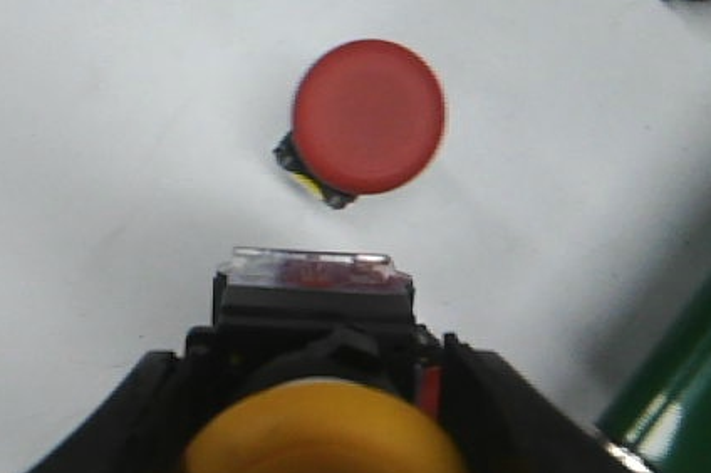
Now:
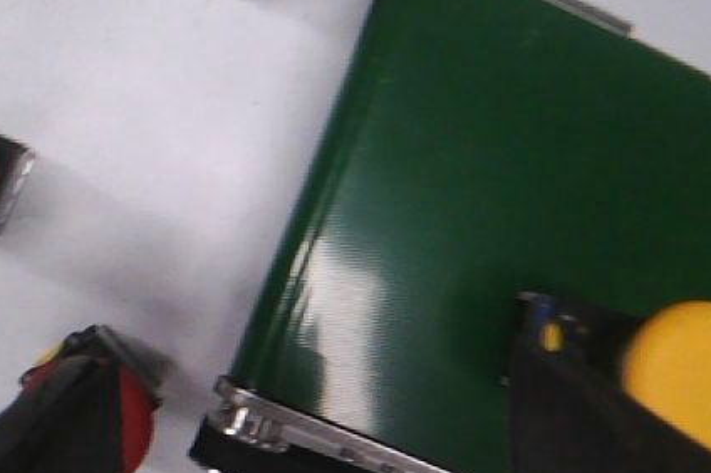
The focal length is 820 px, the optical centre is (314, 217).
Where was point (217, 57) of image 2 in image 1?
[621, 67]
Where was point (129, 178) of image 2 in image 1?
[490, 173]
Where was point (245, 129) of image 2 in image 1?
[627, 155]
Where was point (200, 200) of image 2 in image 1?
[556, 218]
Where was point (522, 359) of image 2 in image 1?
on the gripper
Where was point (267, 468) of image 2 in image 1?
out of view
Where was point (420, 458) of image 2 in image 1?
out of view
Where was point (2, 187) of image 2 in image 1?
hidden
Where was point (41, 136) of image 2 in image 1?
hidden
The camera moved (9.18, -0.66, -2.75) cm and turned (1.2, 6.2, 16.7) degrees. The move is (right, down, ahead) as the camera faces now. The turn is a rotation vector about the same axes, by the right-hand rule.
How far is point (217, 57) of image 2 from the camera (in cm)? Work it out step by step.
Same point in image 1: (621, 67)
Lens distortion: small
Corrected for the turn = (621, 67) rotated by (-1.2, -6.2, -16.7) degrees = (473, 22)
Shift in x = 473 - 217 = 256 px
Pixels from centre = 473 - 314 = 159 px
Depth = (focal length * move right - pixels from centre * move ahead) / shift = (820 * 9.18 - 159 * (-2.75)) / 256 = (7527.6 - (-437.25)) / 256 = 7964.85 / 256 = 31.1 cm
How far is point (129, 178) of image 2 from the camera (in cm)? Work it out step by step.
Same point in image 1: (490, 173)
Lens distortion: small
Corrected for the turn = (490, 173) rotated by (-1.2, -6.2, -16.7) degrees = (383, 155)
Shift in x = 383 - 129 = 254 px
Pixels from centre = 383 - 314 = 69 px
Depth = (focal length * move right - pixels from centre * move ahead) / shift = (820 * 9.18 - 69 * (-2.75)) / 254 = (7527.6 - (-189.75)) / 254 = 7717.35 / 254 = 30.4 cm
